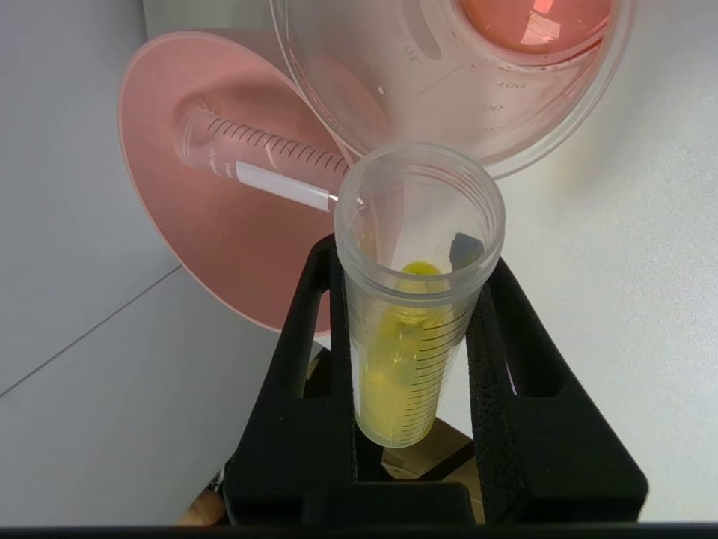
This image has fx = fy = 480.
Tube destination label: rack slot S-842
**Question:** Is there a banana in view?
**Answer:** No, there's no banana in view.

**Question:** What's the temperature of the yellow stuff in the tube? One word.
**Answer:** Unknown

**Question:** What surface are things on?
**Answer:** A plain, pale surface

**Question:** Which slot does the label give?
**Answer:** Slot S-842

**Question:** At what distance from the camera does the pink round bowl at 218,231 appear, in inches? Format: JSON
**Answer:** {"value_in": 11.2}

